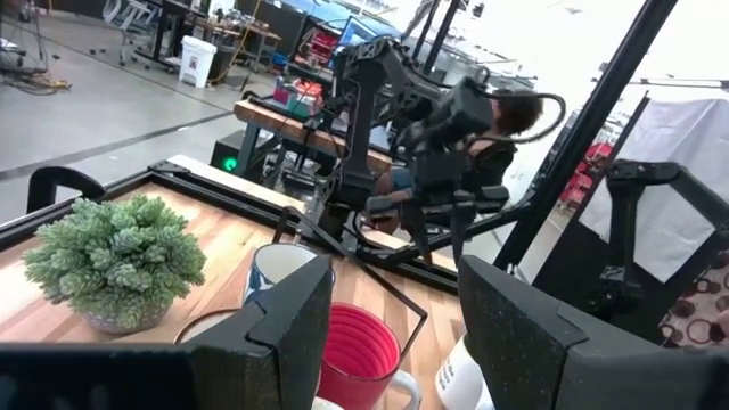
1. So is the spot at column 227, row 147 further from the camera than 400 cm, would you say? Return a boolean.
False
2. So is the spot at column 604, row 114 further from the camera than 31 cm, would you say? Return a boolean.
True
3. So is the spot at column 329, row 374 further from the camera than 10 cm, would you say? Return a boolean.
True
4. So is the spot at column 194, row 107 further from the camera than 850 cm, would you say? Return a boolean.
False
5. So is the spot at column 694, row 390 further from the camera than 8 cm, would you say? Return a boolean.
False
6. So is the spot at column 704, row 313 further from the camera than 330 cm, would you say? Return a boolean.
False
